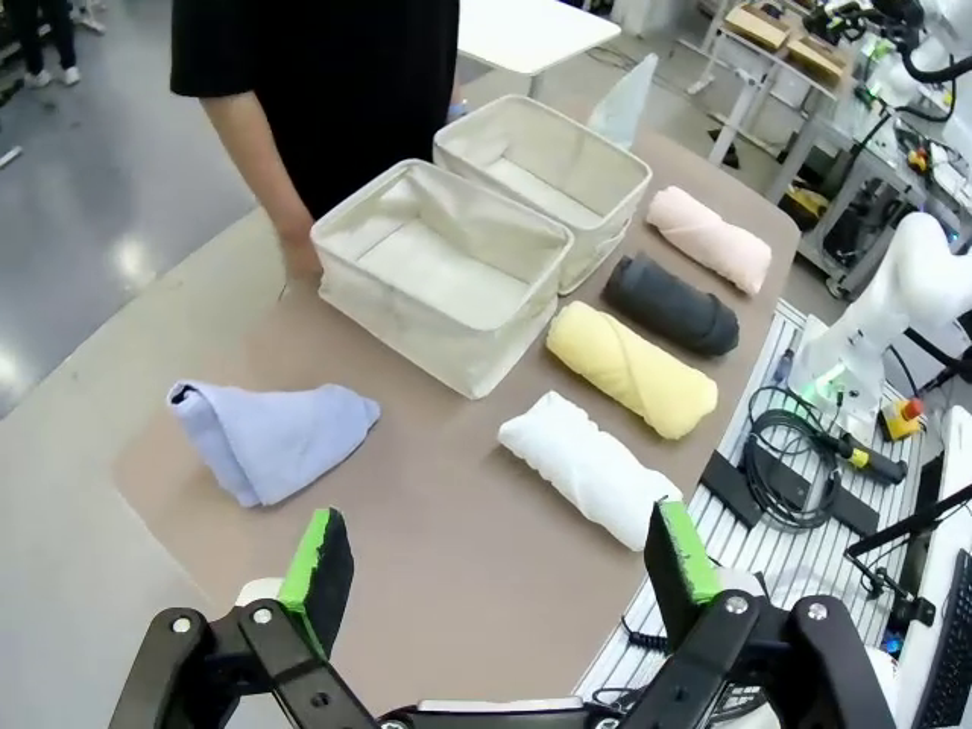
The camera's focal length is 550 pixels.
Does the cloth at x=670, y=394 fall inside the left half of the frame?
no
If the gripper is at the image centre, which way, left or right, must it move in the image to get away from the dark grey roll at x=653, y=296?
left
